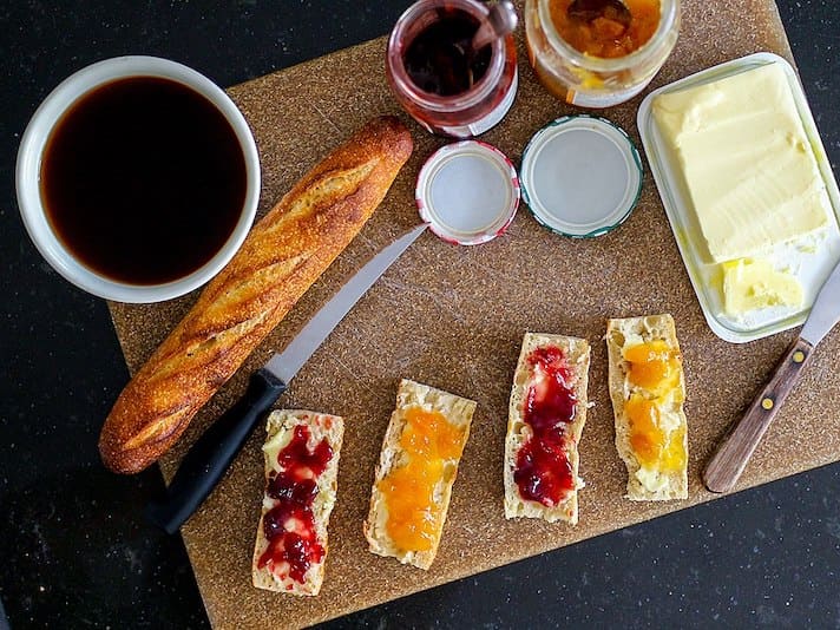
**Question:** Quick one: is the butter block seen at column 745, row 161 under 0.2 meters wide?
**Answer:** Yes

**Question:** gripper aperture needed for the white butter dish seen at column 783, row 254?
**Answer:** 10.9 centimeters

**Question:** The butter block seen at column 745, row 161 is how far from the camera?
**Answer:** 79.4 centimeters

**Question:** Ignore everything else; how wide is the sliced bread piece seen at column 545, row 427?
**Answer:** 4.6 centimeters

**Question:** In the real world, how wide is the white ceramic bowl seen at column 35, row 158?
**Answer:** 13.8 centimeters

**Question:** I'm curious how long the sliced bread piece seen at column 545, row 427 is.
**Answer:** 11.7 centimeters

